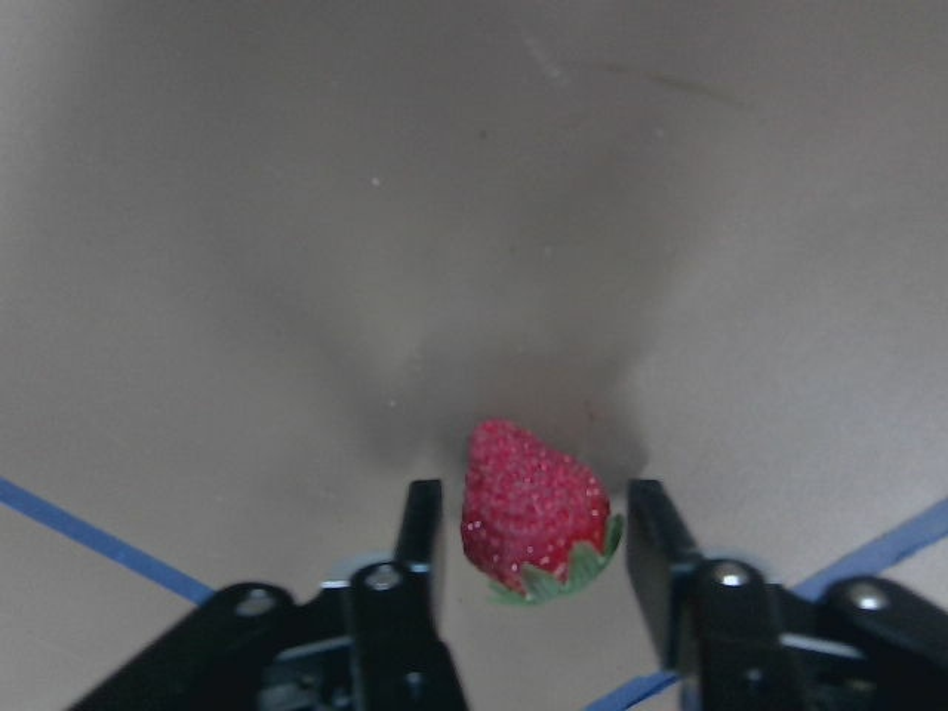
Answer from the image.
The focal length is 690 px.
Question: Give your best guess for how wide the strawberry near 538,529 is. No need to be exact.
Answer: About 4 cm.

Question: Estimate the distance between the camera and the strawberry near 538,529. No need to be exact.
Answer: Depth: 13 cm.

